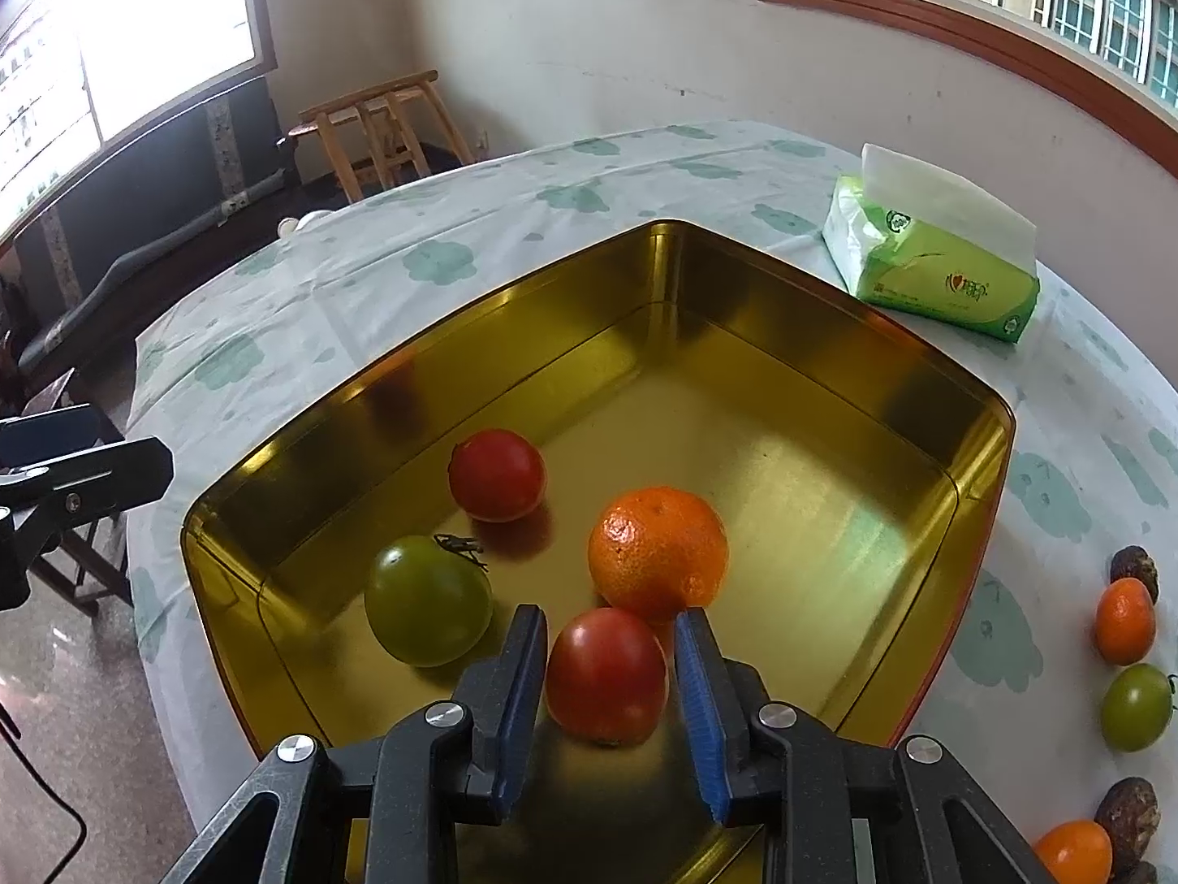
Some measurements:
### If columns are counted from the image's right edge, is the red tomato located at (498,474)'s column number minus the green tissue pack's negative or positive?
positive

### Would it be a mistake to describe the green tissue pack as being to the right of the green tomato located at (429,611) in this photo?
no

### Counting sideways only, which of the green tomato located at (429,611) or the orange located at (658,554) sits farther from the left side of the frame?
the orange

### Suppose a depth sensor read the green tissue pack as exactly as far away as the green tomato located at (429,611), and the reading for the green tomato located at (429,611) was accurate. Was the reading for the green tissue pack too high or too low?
too low

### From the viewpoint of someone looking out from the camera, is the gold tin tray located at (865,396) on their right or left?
right

